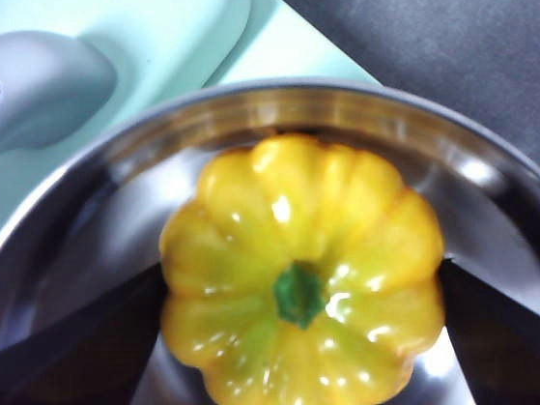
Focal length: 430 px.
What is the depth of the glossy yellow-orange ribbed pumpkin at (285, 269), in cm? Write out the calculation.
Physical size ≈ 6.2 cm
Endpoints: (163, 269), (436, 269)
Apparent size = 436 − 163 = 273 px
Distance = focal length × physical size / apparent size = 430 × 6.2 / 273 = 9.8 cm
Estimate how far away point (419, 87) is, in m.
0.235
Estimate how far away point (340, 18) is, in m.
0.236
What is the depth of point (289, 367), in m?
0.091
